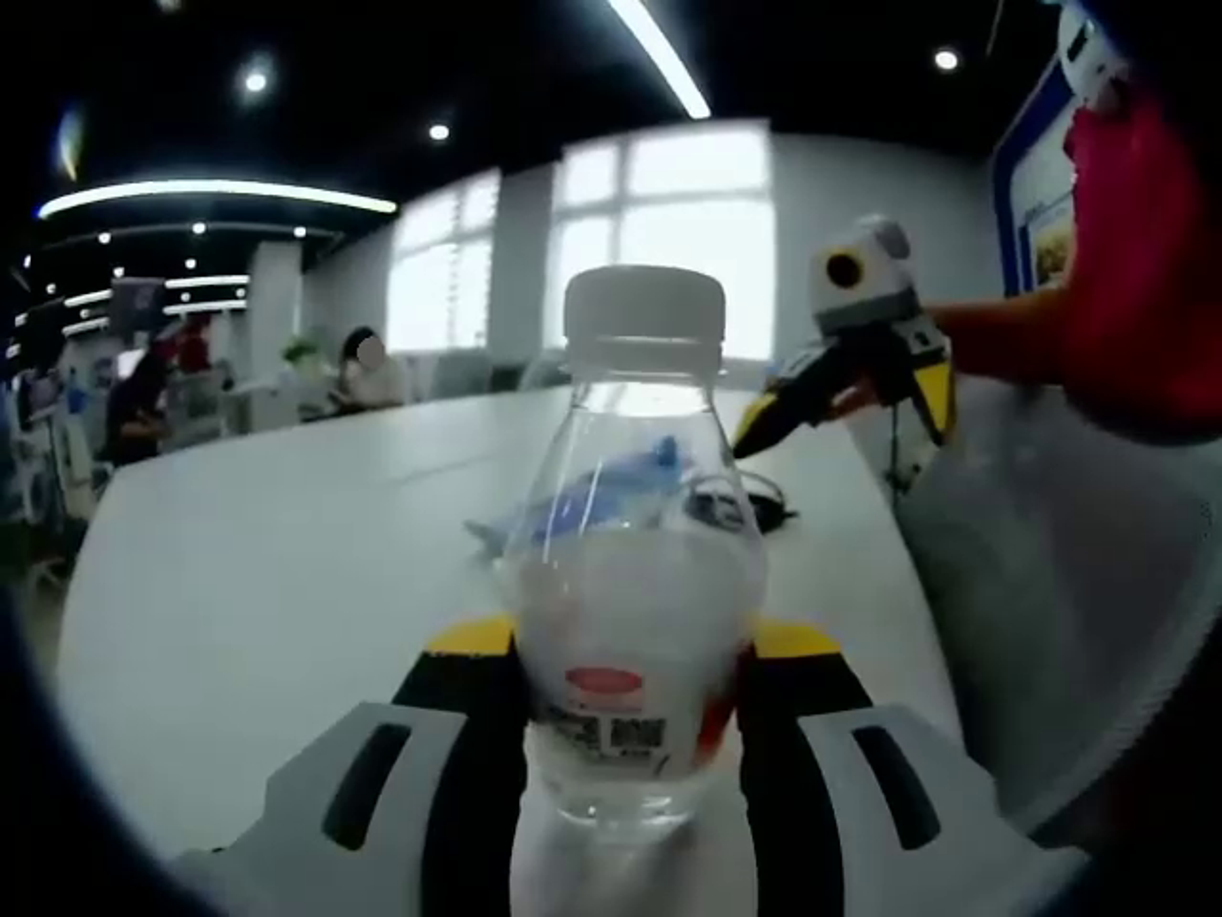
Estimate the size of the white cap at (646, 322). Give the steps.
Real size ~ 3.2 cm
Opposite edges: (566, 318), (724, 327)
Apparent size = sqrt((724 - 566)**2 + (327 - 318)**2) = 158 px
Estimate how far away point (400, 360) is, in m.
2.122
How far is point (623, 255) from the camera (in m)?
2.703
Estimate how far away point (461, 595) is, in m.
0.249
